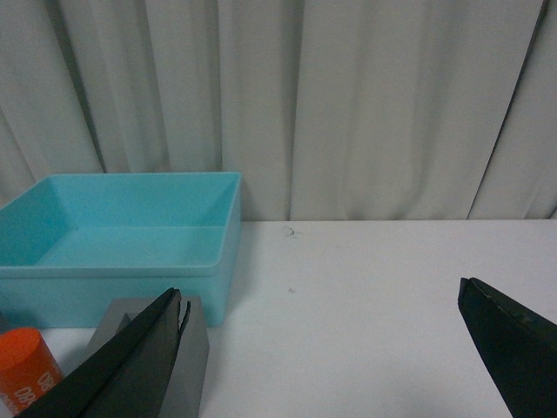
What distance separates point (20, 285) from the camera?
1) 65.4 centimetres 2) 199.5 centimetres 3) 37.4 centimetres 4) 114.2 centimetres
3
Give me the depth of point (366, 74).
1) 25.3 centimetres 2) 47.9 centimetres
2
Say whether point (524, 293) sits closer to the lens than point (132, 300) does.
1) No 2) Yes
1
Does point (66, 34) fall at a range of less than 100 centimetres from the camera?
1) Yes 2) No
1
I'm wondering how far point (20, 285) is from point (366, 74).
1) 31.8 centimetres 2) 20.3 centimetres 3) 13.0 centimetres 4) 49.8 centimetres
4
Is point (357, 165) set back farther from the camera than point (70, 368)?
1) No 2) Yes
2
